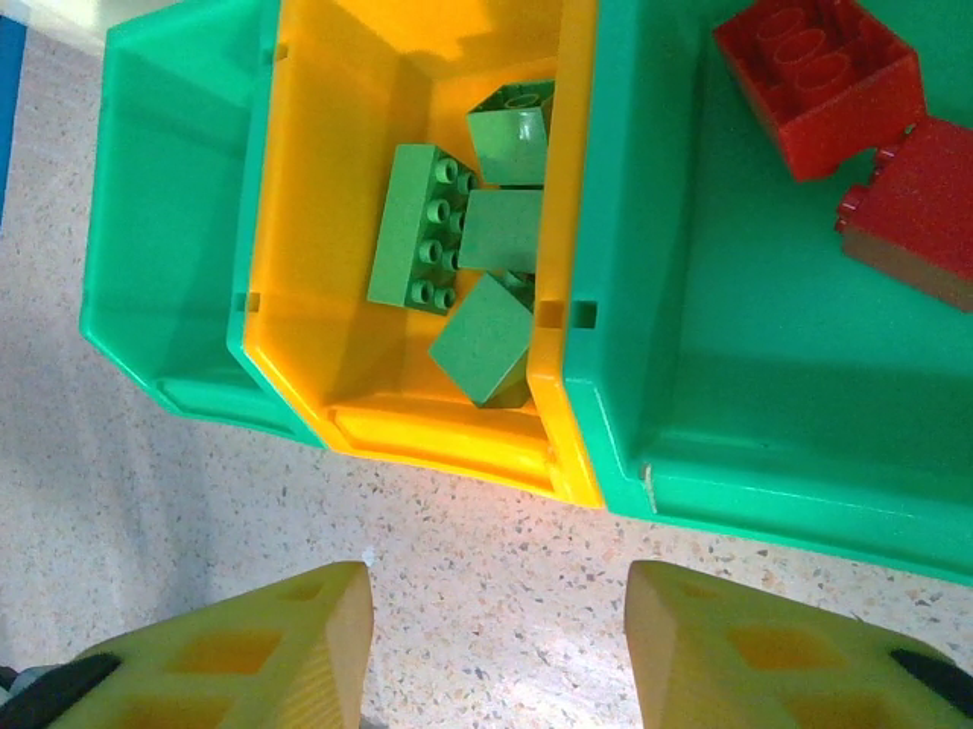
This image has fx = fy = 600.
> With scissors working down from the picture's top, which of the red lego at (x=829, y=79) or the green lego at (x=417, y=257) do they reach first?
The red lego.
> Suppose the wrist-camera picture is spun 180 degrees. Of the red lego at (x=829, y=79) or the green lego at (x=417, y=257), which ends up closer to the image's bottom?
The red lego.
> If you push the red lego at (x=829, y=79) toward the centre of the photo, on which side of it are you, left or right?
Right.
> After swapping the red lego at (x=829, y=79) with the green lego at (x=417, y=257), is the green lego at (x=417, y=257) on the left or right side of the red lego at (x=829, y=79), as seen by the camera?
Right.
